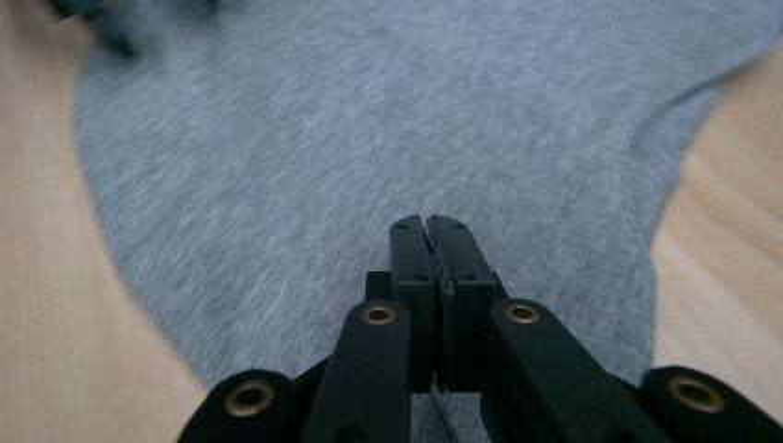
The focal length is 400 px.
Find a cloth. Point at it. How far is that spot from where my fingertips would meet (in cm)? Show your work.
Where the fingertips would meet: pixel (422, 244), depth: about 11.2 cm
Cloth: pixel (303, 120), depth: about 13.6 cm
Forward = object depth - fingertip depth = 13.6 - 11.2 = 2.4 cm
Right of the fingertips: about -3.8 cm
Down from the fingertips: about -4.0 cm
Distance = sqrt(forward^2 + right^2 + down^2) = sqrt(2.4^2 + (-3.8)^2 + (-4.0)^2) = 6.0 cm
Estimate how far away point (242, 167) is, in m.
0.13
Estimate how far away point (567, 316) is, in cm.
10.8
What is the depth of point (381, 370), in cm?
5.6
